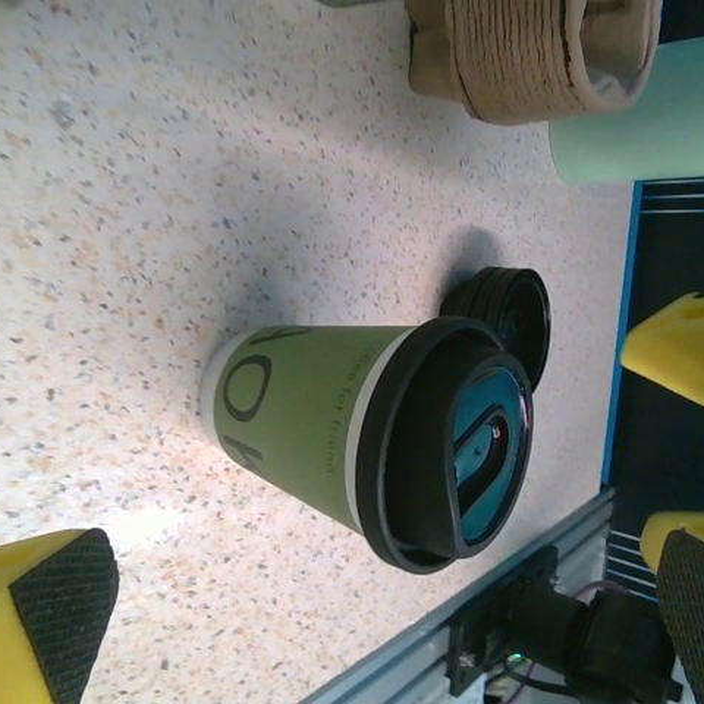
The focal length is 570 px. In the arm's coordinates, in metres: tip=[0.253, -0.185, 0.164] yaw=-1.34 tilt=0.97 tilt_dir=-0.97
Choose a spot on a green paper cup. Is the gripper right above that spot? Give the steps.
Green paper cup: pixel (396, 429)
Spot straight below the gripper: (11, 407)
Error right in the picture ~ 0.064 m
Error up in the picture ~ -0.002 m
Picture right, in the arm's axes = (cos(yaw), sin(yaw)) = (cos(-1.34), sin(-1.34)) = (0.229, -0.973)
Picture up, in the arm's axes = (-sin(yaw), cos(yaw)) = (0.973, 0.229)
Move = error right * picture right + error up * picture up = 0.064 * (0.229, -0.973) + (-0.002) * (0.973, 0.229) = (0.013, -0.063) m
Goal = tip + move = (0.253, -0.185) + (0.013, -0.063) = (0.266, -0.248) m
Distance to move = sqrt(0.013**2 + (-0.063)**2) = 0.064 m
Lined up (within 0.02 m)? 0.064 >= 0.02, so no
